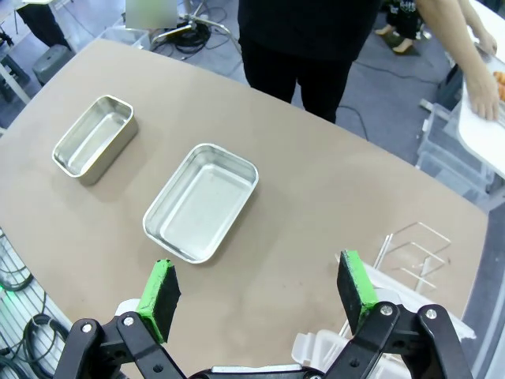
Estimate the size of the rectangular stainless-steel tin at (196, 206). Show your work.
Real size ~ 19.1 cm
Edges: (169, 250), (230, 153)
Size in the image = sqrt((230 - 169)**2 + (250 - 153)**2) = 115 px
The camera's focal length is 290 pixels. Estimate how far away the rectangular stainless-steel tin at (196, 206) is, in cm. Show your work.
Distance from the camera = focal length * real size / size in the image = 290 * 19.1 / 115 = 48.2 cm
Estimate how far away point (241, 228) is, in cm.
47.6
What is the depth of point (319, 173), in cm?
51.1
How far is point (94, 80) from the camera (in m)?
0.654
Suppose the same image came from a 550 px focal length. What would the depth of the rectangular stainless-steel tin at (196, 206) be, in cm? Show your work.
Distance from the camera = focal length * real size / size in the image = 550 * 19.1 / 115 = 91.3 cm
